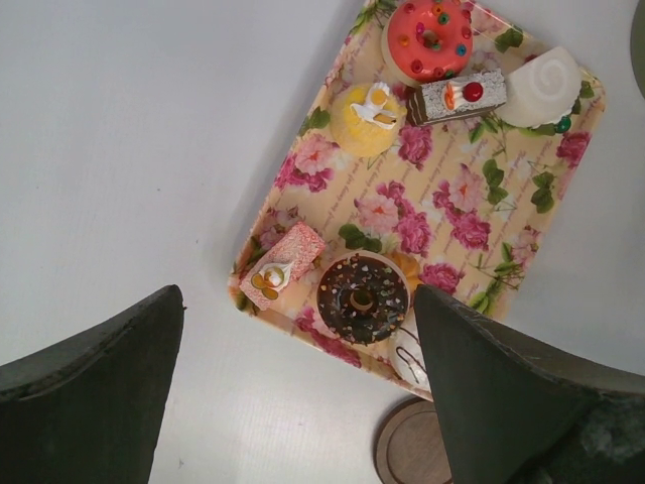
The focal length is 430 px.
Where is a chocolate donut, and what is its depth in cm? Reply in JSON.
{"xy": [362, 292], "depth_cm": 30.9}
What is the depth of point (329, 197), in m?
0.34
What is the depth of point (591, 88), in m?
0.35
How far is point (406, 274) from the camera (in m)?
0.34
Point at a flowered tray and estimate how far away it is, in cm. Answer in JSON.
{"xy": [444, 204], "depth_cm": 34.9}
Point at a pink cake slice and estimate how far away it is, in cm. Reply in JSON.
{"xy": [299, 247], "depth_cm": 30.4}
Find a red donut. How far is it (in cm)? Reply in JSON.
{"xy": [427, 37], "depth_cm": 31.6}
